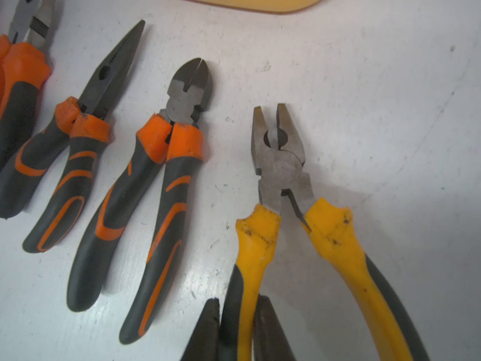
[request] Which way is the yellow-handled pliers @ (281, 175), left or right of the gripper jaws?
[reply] Right.
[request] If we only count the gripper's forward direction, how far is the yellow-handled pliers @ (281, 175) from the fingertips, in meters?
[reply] 0.031 meters.
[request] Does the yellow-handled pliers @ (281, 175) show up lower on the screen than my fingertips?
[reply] No.
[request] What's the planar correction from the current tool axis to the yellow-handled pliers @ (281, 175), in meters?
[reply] Right by 0.026 meters / up by 0.047 meters.
